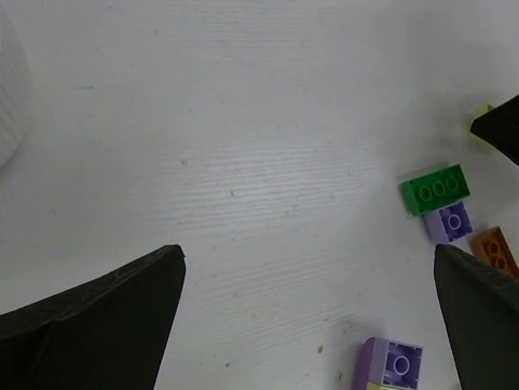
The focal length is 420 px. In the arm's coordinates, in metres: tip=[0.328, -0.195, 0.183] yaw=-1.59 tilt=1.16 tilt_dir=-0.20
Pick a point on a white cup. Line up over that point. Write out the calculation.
White cup: at (1, 71)
Where the gripper would land: (223, 282)
Error right in the picture ≈ -0.123 m
Error up in the picture ≈ 0.089 m
Picture right, in the arm's axes = (cos(yaw), sin(yaw)) = (cos(-1.59), sin(-1.59)) = (-0.019, -1.000)
Picture up, in the arm's axes = (-sin(yaw), cos(yaw)) = (1.000, -0.019)
Move = error right * picture right + error up * picture up = -0.123 * (-0.019, -1.000) + 0.089 * (1.000, -0.019) = (0.091, 0.121) m
New position = tip + move = (0.328, -0.195) + (0.091, 0.121) = (0.419, -0.074) m
Distance to move = sqrt(0.091^2 + 0.121^2) = 0.151 m
Lined up to begin with (within 0.02 m)? 0.151 >= 0.02, so no
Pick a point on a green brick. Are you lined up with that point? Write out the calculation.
Green brick: at (431, 191)
Where the gripper would land: (223, 282)
Error right in the picture ≈ 0.178 m
Error up in the picture ≈ 0.083 m
Picture right, in the arm's axes = (cos(yaw), sin(yaw)) = (cos(-1.59), sin(-1.59)) = (-0.019, -1.000)
Picture up, in the arm's axes = (-sin(yaw), cos(yaw)) = (1.000, -0.019)
Move = error right * picture right + error up * picture up = 0.178 * (-0.019, -1.000) + 0.083 * (1.000, -0.019) = (0.080, -0.180) m
New position = tip + move = (0.328, -0.195) + (0.080, -0.180) = (0.408, -0.375) m
Distance to move = sqrt(0.080^2 + (-0.180)^2) = 0.197 m
Lined up (within 0.02 m)? 0.197 >= 0.02, so no
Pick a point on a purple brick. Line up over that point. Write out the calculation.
Purple brick: at (395, 368)
Where the gripper would land: (223, 282)
Error right in the picture ≈ 0.118 m
Error up in the picture ≈ -0.061 m
Picture right, in the arm's axes = (cos(yaw), sin(yaw)) = (cos(-1.59), sin(-1.59)) = (-0.019, -1.000)
Picture up, in the arm's axes = (-sin(yaw), cos(yaw)) = (1.000, -0.019)
Move = error right * picture right + error up * picture up = 0.118 * (-0.019, -1.000) + (-0.061) * (1.000, -0.019) = (-0.063, -0.117) m
New position = tip + move = (0.328, -0.195) + (-0.063, -0.117) = (0.265, -0.312) m
Distance to move = sqrt((-0.063)^2 + (-0.117)^2) = 0.133 m
Lined up to begin with (within 0.02 m)? 0.133 >= 0.02, so no
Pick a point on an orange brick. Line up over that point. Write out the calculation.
Orange brick: at (490, 247)
Where the gripper would land: (223, 282)
Error right in the picture ≈ 0.248 m
Error up in the picture ≈ 0.037 m
Picture right, in the arm's axes = (cos(yaw), sin(yaw)) = (cos(-1.59), sin(-1.59)) = (-0.019, -1.000)
Picture up, in the arm's axes = (-sin(yaw), cos(yaw)) = (1.000, -0.019)
Move = error right * picture right + error up * picture up = 0.248 * (-0.019, -1.000) + 0.037 * (1.000, -0.019) = (0.032, -0.249) m
New position = tip + move = (0.328, -0.195) + (0.032, -0.249) = (0.360, -0.444) m
Distance to move = sqrt(0.032^2 + (-0.249)^2) = 0.251 m
Lined up to begin with (within 0.02 m)? 0.251 >= 0.02, so no
